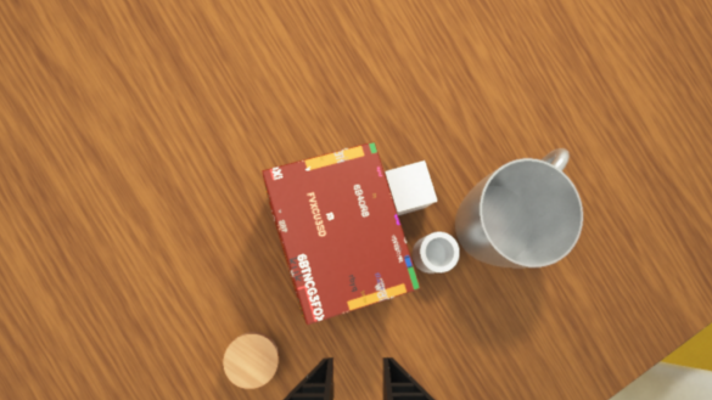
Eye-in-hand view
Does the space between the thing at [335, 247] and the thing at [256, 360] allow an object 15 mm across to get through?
yes
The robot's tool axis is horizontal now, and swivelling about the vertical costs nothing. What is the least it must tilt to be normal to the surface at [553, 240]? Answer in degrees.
~4 deg
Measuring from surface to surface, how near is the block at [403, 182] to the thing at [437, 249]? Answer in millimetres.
~24 mm
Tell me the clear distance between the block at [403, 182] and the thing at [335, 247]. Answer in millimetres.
~15 mm
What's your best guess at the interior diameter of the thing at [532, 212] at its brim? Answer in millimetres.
~77 mm
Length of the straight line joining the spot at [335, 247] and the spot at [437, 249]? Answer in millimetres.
~126 mm
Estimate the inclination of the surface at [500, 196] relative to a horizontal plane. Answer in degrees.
~0 deg
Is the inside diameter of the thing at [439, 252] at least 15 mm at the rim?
yes
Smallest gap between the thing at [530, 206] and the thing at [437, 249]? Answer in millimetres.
~8 mm
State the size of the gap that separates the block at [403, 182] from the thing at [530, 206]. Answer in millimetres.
~22 mm
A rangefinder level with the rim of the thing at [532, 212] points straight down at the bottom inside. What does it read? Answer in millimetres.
~66 mm
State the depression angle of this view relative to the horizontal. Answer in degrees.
~77 deg
